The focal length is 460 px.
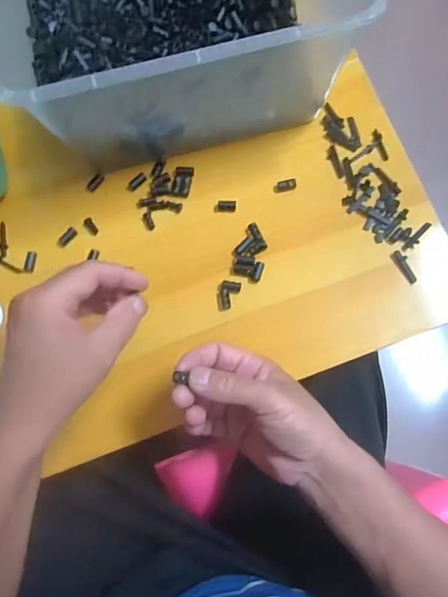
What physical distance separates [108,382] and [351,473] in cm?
22.8

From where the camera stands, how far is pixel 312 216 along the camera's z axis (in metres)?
0.46

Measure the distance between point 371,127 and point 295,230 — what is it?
135mm

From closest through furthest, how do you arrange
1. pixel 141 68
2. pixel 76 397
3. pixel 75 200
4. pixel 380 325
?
pixel 76 397 → pixel 141 68 → pixel 380 325 → pixel 75 200

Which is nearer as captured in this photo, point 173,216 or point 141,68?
point 141,68

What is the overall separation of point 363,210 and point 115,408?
304mm

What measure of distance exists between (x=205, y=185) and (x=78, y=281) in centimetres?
19.9

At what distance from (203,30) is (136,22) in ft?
0.23

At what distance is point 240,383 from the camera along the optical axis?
31.9cm

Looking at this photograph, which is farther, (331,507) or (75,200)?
(75,200)

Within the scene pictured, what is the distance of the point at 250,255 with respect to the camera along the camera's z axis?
1.472ft

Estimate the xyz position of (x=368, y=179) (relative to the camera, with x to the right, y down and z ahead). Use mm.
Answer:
(147, -117, 462)

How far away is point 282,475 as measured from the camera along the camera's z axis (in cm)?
33.0

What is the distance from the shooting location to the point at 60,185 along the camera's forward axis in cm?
48.3

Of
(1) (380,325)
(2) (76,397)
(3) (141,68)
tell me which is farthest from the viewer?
(1) (380,325)

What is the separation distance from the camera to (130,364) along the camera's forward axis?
0.43 metres

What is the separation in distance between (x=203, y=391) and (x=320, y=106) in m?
0.32

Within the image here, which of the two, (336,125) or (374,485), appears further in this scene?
(336,125)

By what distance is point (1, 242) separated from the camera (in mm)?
471

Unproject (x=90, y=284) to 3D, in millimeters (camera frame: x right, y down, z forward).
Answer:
(-91, -7, 325)

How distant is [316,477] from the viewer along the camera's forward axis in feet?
1.05

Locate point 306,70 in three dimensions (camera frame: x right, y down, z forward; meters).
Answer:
(0.081, -0.216, 0.457)

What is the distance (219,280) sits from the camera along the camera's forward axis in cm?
44.5
